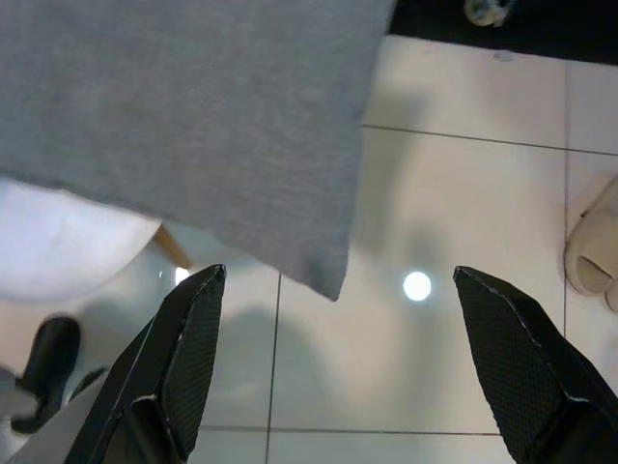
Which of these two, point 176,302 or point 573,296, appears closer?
point 176,302

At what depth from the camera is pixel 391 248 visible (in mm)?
748

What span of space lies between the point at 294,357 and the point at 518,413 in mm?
647

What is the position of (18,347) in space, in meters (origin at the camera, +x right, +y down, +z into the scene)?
(-0.479, 0.197, 0.638)

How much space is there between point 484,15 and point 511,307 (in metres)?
0.91

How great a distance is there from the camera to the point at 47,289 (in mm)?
274

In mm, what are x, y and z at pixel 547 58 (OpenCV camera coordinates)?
(534, -378, 874)

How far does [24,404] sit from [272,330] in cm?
37.9

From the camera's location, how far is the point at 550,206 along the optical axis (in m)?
0.82

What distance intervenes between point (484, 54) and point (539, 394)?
3.100 ft

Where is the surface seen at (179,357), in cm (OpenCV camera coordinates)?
(-2.5, 2.5, 7.6)

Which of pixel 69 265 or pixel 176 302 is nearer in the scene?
pixel 176 302

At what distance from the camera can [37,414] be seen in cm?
58.7

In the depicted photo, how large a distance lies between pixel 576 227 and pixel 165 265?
0.82m

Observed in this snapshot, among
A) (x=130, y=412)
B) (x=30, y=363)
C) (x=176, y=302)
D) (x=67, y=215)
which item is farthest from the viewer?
(x=30, y=363)

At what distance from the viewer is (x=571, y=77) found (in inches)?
34.38

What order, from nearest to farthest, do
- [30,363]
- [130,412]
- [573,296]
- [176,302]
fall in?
[130,412]
[176,302]
[30,363]
[573,296]

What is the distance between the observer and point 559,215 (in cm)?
81.9

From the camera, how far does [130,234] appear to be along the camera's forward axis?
27.4 centimetres

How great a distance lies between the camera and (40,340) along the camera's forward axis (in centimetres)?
62.2

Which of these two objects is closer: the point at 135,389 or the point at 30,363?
the point at 135,389

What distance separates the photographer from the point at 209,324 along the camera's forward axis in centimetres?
9.7

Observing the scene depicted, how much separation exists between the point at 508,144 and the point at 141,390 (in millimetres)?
915
